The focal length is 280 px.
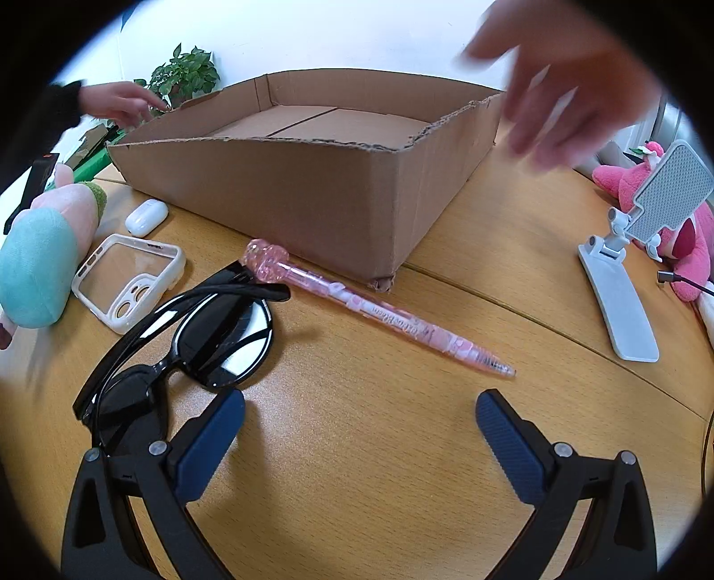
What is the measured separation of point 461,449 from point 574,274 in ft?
0.539

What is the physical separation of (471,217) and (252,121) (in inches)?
14.76

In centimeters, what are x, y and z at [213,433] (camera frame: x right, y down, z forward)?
(-5.0, 4.4, 7.8)

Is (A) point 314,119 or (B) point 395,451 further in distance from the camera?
(A) point 314,119

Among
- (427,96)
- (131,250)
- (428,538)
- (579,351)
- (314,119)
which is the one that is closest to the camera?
(428,538)

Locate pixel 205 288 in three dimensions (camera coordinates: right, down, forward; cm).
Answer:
(-7.3, -0.9, 11.5)

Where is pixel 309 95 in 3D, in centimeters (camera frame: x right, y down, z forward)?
(-8.1, -34.7, 34.4)

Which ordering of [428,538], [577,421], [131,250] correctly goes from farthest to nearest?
[131,250], [577,421], [428,538]

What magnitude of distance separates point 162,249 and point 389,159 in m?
0.172

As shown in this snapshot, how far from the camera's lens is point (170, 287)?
0.479 feet

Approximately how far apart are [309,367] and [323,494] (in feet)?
0.192

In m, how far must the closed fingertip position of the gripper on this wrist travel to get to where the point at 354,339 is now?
0.021

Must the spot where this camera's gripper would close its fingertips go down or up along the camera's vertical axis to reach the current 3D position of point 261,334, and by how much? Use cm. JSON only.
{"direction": "up", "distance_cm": 2.3}

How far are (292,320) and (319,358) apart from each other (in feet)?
0.087

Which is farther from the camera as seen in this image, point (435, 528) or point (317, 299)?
point (317, 299)

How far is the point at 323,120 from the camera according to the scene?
31.6 centimetres

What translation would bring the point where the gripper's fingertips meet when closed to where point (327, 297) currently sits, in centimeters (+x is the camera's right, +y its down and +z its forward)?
(-1.7, -4.1, 0.8)

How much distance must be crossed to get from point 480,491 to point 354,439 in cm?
6.1

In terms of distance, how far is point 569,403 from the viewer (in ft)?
0.363

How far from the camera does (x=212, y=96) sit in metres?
0.284

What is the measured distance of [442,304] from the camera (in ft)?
0.479

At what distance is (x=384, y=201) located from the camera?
97 millimetres

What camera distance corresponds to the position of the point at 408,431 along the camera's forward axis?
0.108 meters

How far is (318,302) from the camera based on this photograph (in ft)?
0.474

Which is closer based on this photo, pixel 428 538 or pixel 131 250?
pixel 428 538

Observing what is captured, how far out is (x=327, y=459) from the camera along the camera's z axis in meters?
0.101

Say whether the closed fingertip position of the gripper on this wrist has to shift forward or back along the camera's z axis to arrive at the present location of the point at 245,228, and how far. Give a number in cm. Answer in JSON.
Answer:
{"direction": "forward", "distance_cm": 3.9}
